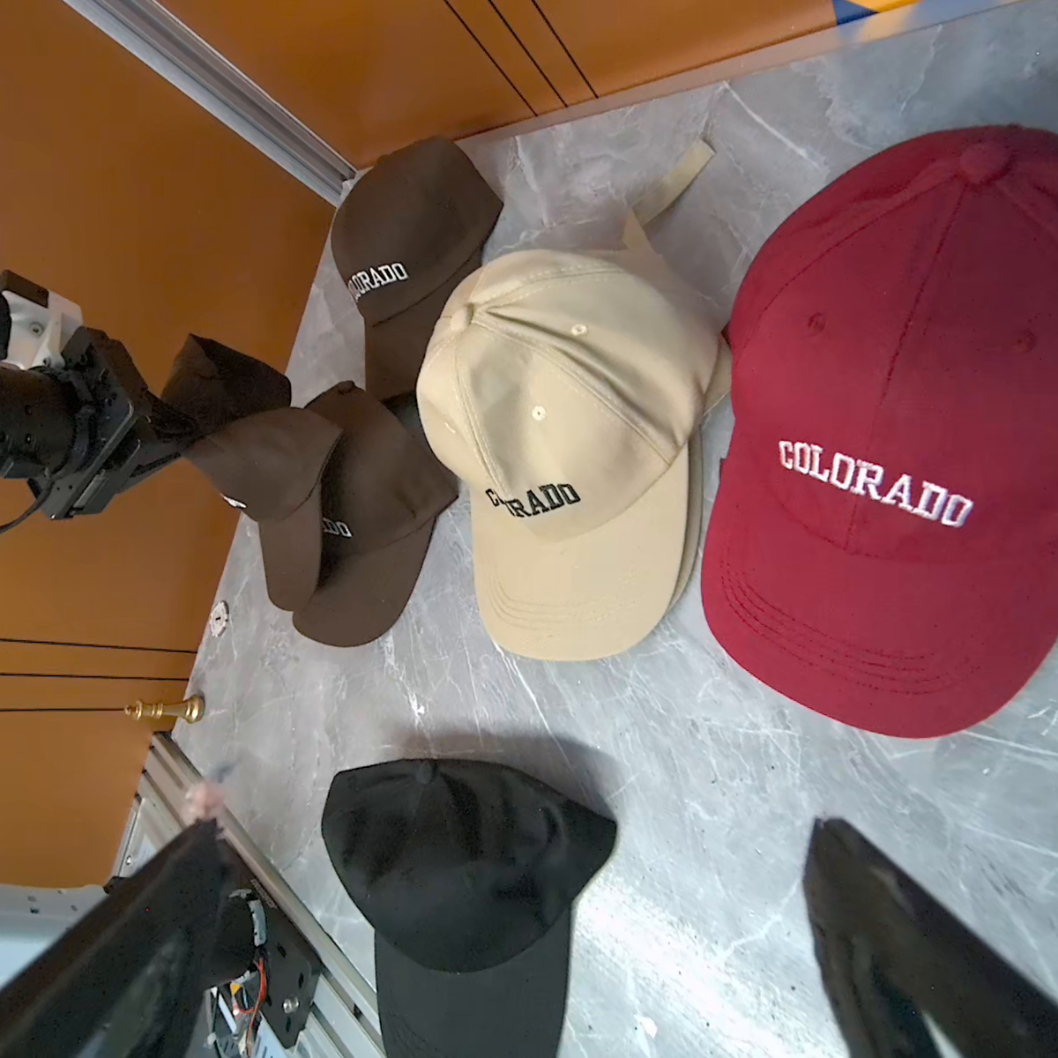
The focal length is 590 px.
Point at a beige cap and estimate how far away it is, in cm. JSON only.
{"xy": [570, 372], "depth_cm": 34.2}
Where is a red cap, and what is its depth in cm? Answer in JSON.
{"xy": [994, 368], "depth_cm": 21.4}
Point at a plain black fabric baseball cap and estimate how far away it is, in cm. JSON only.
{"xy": [465, 853], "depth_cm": 35.4}
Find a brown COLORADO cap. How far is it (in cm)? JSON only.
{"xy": [264, 457], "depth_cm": 42.3}
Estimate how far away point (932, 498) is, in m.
0.243
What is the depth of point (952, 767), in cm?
28.1
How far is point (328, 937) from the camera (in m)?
0.508
